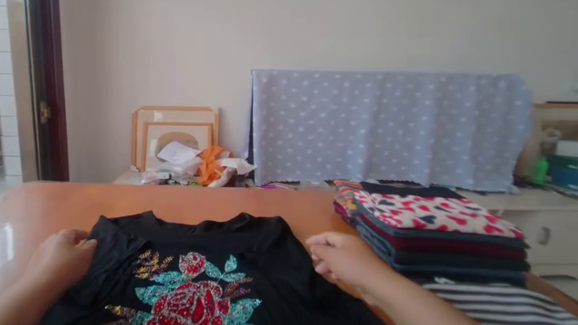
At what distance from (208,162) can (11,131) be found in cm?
102.0

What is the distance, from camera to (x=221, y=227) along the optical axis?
69.1cm

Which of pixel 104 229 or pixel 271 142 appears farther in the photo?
pixel 271 142

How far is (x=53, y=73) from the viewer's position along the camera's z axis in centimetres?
105.4

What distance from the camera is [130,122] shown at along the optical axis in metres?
1.49

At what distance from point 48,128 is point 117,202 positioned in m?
0.87

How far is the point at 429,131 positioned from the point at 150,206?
4.785ft

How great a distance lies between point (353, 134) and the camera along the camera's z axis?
1603mm

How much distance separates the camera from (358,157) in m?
1.67

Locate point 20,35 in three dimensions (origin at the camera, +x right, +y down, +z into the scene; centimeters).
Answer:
(-112.2, -69.3, 88.0)

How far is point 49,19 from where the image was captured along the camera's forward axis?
92.5 cm

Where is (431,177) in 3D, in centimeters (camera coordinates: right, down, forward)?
(69.6, 7.4, 183.9)

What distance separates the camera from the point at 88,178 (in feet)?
4.83

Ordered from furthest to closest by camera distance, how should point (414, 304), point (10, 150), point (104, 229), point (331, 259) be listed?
point (10, 150) > point (104, 229) > point (331, 259) > point (414, 304)

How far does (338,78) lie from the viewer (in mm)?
1439

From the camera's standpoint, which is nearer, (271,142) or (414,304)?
(414,304)

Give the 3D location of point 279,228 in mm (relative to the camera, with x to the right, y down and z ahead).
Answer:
(-31, 182, 697)

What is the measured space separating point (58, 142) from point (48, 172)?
0.22 m

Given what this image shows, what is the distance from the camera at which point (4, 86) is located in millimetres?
1026

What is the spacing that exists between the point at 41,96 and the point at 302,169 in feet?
4.46

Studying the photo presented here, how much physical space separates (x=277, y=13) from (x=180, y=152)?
1186 mm

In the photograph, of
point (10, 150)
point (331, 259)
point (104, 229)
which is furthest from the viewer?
point (10, 150)

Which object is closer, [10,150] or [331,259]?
[331,259]
